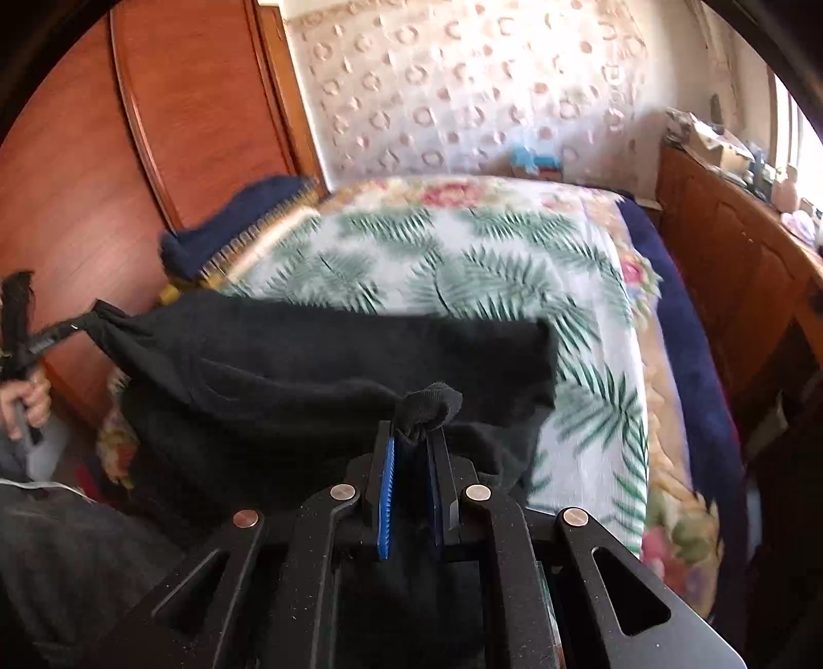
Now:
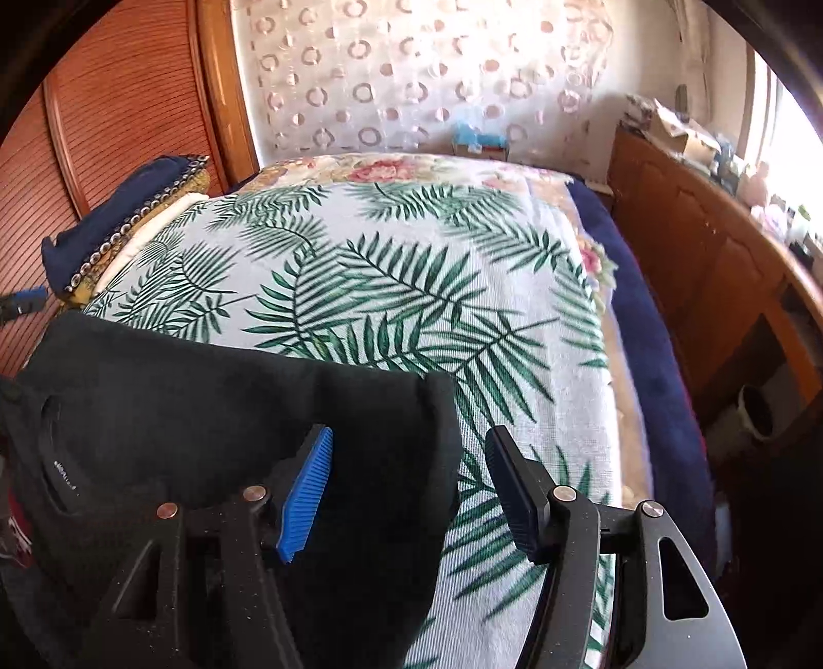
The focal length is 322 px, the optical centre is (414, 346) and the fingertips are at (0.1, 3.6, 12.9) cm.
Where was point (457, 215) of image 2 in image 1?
[534, 236]
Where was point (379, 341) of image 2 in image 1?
[500, 313]
